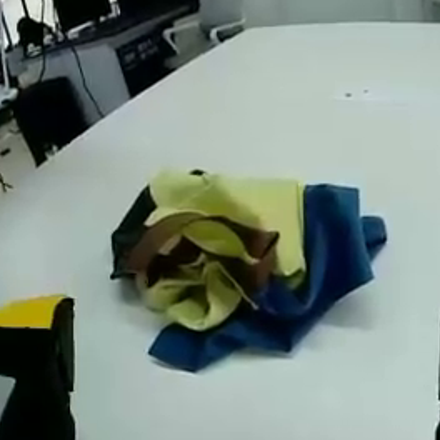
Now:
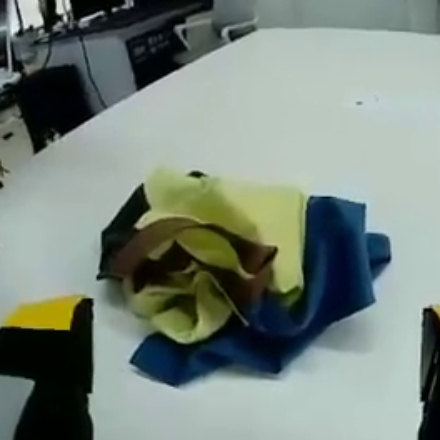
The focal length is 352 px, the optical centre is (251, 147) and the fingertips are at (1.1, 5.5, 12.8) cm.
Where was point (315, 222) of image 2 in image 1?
[312, 207]
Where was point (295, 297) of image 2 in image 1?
[299, 279]
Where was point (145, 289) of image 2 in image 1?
[158, 283]
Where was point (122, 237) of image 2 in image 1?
[132, 237]
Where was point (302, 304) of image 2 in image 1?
[306, 285]
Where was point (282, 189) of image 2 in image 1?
[279, 181]
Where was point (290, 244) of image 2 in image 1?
[291, 229]
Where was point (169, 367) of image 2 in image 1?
[186, 354]
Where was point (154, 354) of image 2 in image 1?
[171, 343]
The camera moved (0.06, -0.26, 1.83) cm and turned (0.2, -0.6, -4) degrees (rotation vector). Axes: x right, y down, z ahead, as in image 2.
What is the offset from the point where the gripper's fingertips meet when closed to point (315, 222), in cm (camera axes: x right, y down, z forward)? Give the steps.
In image 1: (312, 207)
Lens distortion: small
Without the rotation = (312, 207) rotated by (-0.2, 0.6, 4) degrees = (311, 213)
Shift in y = 213 − 222 = -9 px, too small to triangulate
Depth by eye ≈ 24.8 cm
Right of the camera ≈ 4.7 cm
Down from the camera ≈ 5.4 cm
Offset = (right, down, depth) − fingertips = (4.7, 5.4, 24.8) − (1.1, 5.5, 12.8) = (3.6, -0.1, 12.0) cm
Between the fingers? no
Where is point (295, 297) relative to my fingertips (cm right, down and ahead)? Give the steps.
In image 1: (299, 279)
Lens distortion: too large to triangulate
Depth by eye ≈ 21.6 cm
Right of the camera ≈ 2.9 cm
Down from the camera ≈ 9.9 cm
Offset = (right, down, depth) − fingertips = (2.9, 9.9, 21.6) − (1.1, 5.5, 12.8) = (1.8, 4.4, 8.8) cm
Between the fingers? no
